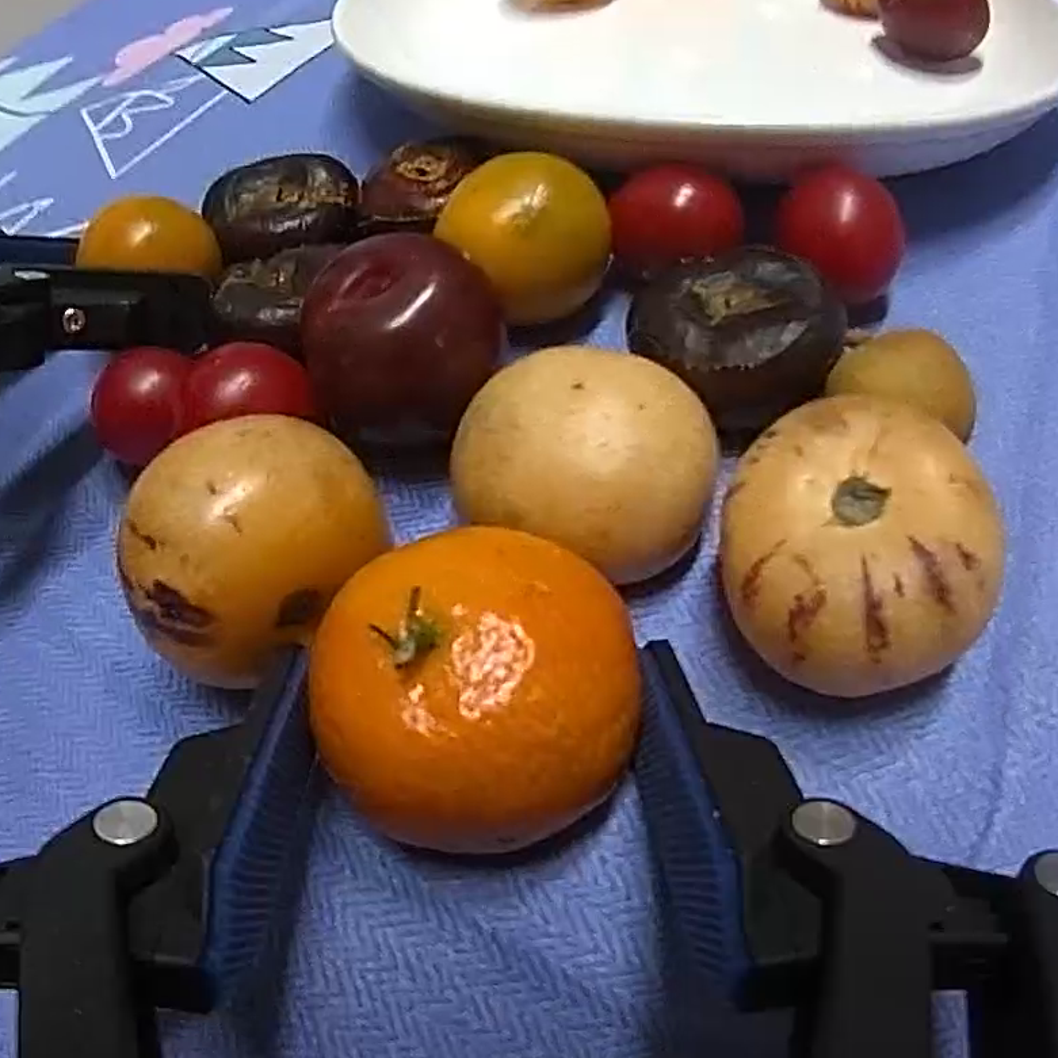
**Question:** Suppose the photo fades out column by column, beginning on the left. Is the white plate at (736, 72) gone before the middle of the picture? Format: JSON
**Answer:** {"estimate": "no"}

**Question:** If the white plate at (736, 72) gets towed away from the middle of the image, which side goes last, left or right? Format: JSON
**Answer:** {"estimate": "left"}

